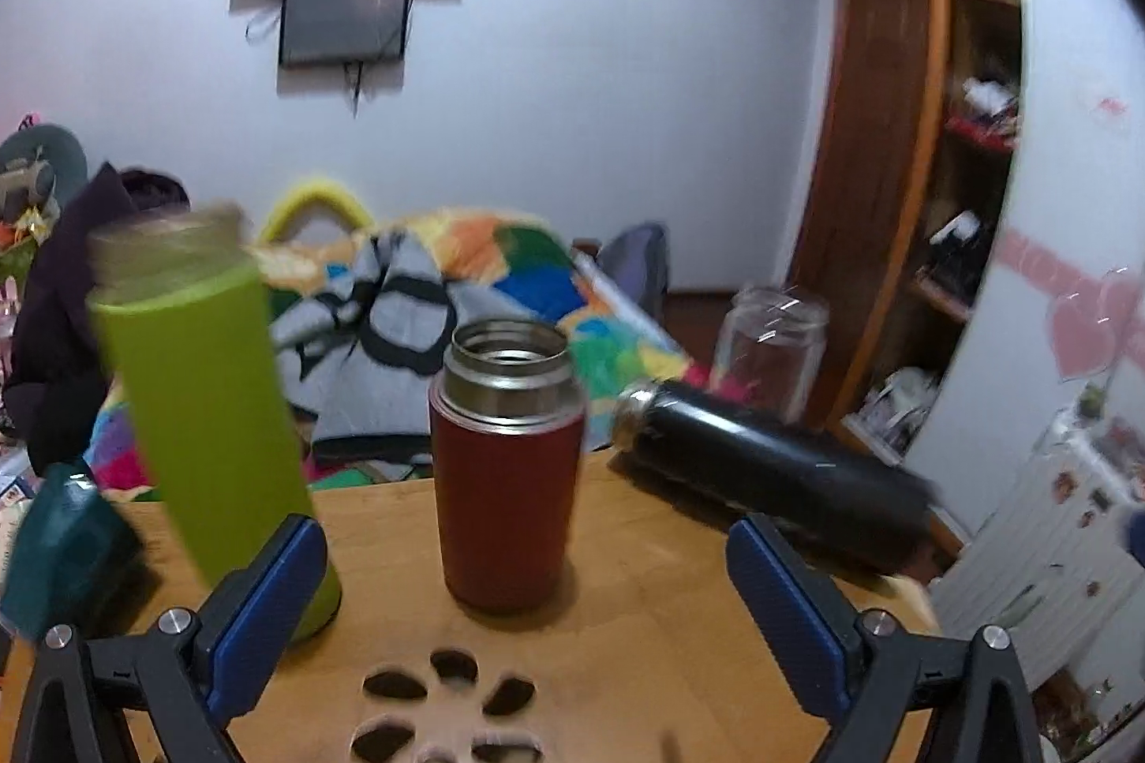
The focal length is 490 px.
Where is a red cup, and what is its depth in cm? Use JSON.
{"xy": [505, 468], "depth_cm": 16.9}
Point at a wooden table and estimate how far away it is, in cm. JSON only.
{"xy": [645, 661], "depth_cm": 19.0}
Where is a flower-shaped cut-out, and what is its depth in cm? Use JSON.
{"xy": [448, 724], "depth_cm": 15.9}
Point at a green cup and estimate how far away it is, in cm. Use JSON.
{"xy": [203, 408], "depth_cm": 12.5}
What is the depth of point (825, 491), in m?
0.229
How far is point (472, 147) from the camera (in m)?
1.547
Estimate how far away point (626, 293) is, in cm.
175.7
